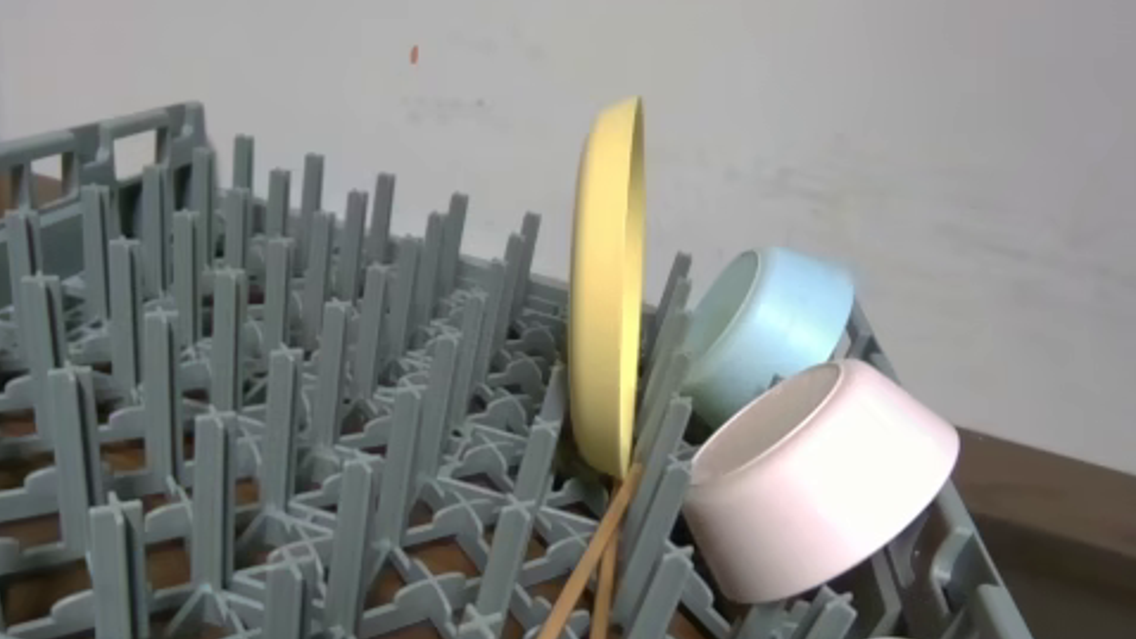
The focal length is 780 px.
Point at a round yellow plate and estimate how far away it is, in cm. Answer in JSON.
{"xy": [611, 179], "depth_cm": 30.0}
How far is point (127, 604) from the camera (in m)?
0.223
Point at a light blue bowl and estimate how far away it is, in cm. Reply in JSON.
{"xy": [775, 309], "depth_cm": 39.4}
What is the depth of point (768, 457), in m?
0.292
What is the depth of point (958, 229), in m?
0.538
